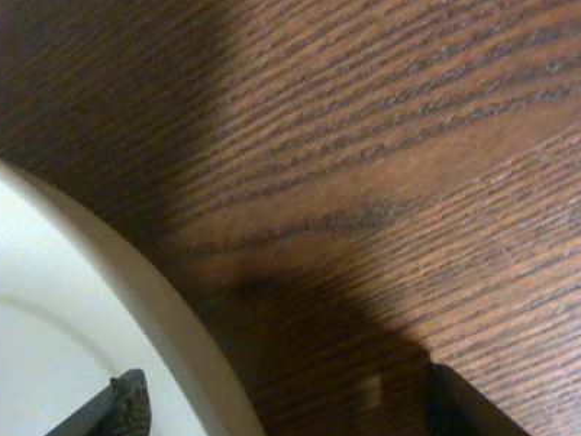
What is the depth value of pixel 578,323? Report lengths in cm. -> Approx. 9.3 centimetres.
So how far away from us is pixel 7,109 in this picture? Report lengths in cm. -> Approx. 12.4 centimetres.
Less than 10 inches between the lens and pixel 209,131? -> Yes.
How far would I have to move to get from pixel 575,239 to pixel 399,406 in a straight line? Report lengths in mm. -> Approx. 49 millimetres.
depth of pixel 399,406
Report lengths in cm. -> Approx. 10.0 centimetres.
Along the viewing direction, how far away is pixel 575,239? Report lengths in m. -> Approx. 0.093 metres.
